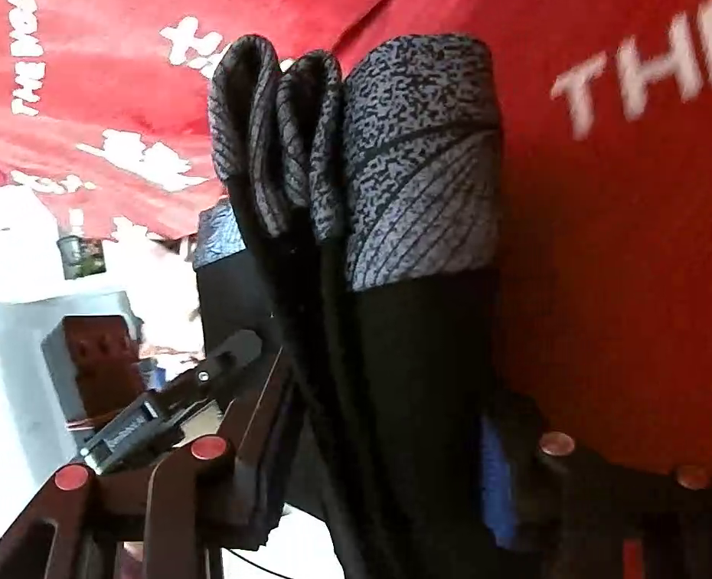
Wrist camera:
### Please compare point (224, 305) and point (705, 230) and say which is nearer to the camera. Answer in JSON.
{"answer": "point (705, 230)"}

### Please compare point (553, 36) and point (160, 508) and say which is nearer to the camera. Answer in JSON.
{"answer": "point (160, 508)"}

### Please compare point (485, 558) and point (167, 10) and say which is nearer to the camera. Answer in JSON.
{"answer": "point (485, 558)"}

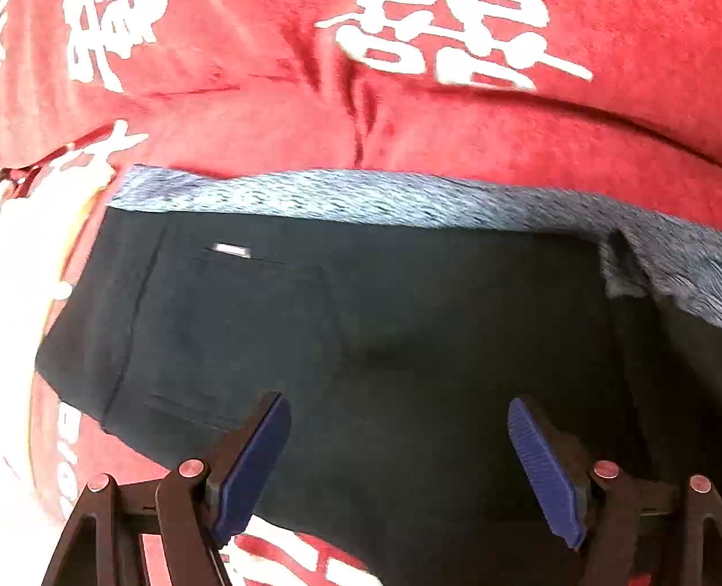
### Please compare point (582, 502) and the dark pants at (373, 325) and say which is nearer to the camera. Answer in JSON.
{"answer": "point (582, 502)"}

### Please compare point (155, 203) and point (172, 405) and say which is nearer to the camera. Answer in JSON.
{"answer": "point (172, 405)"}

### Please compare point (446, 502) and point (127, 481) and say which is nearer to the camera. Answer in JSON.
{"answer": "point (446, 502)"}

